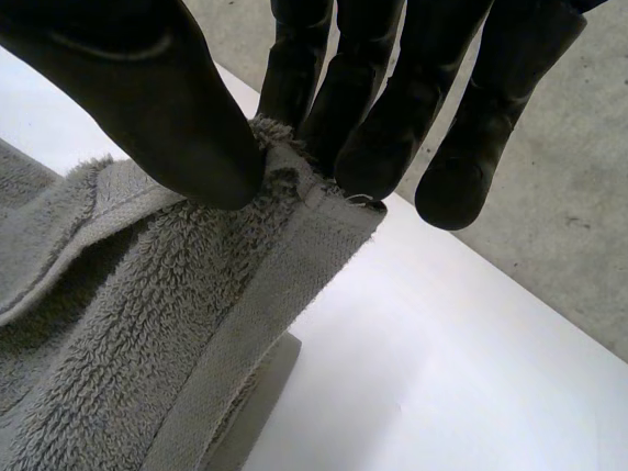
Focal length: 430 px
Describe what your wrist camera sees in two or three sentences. Black gripper fingers reach in from the top of the view and are at the corner of a grey terry towel. The towel lies in folds on a smooth white surface. Beyond the edge of that surface is a grey, concrete-looking floor.
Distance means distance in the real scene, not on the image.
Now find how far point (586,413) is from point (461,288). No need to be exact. about 6 inches
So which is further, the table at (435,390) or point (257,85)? point (257,85)
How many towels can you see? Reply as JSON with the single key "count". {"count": 1}
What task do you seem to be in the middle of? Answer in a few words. Handling a cloth, perhaps folding it
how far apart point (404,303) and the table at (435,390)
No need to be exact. about 4 inches
